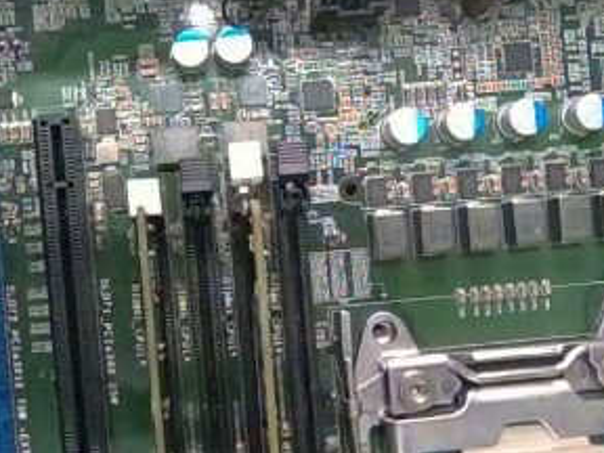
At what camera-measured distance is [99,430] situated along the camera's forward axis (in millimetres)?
179

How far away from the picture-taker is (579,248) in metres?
0.194

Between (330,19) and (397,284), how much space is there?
0.198 feet

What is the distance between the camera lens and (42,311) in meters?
0.179

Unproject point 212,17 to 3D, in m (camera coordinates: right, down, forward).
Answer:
(-0.020, -0.046, 0.183)

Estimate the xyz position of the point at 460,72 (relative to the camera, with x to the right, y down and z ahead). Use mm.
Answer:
(35, -35, 190)

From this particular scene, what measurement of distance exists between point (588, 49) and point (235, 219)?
0.089m

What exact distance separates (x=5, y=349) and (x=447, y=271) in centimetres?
10.0

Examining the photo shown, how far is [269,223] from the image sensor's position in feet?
0.589

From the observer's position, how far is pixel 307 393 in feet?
0.606

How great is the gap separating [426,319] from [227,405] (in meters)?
0.049

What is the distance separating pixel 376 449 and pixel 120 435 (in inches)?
2.24

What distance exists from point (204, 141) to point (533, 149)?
7.4 cm

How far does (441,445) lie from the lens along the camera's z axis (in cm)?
18.3

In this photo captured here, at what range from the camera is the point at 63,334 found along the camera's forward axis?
6.98 inches

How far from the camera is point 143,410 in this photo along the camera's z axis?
182 mm

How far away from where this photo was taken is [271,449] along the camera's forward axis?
173mm

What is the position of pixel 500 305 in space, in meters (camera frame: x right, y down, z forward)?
(0.044, 0.018, 0.191)
